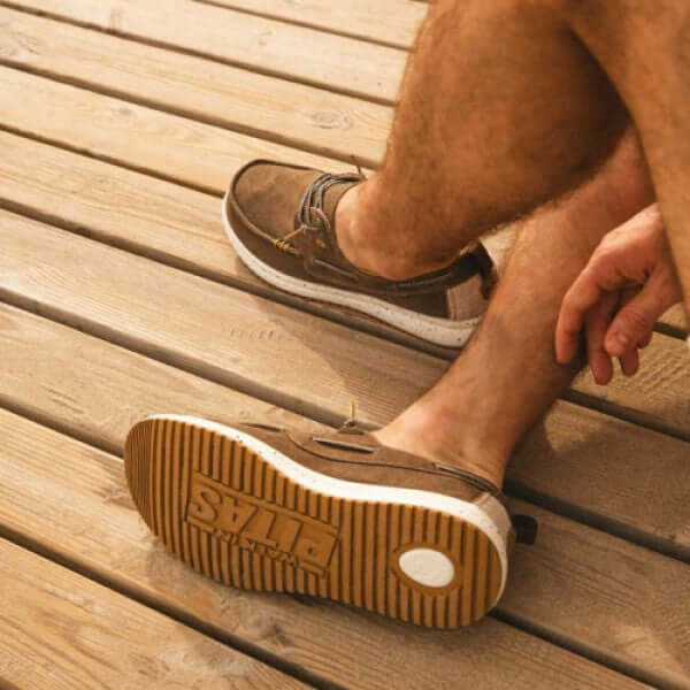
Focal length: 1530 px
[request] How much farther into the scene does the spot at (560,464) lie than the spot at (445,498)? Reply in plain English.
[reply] It's 0.18 m deeper.
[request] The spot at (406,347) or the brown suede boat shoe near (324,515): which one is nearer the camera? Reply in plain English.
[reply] The brown suede boat shoe near (324,515).
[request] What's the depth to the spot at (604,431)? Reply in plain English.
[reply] That's 1.31 m.
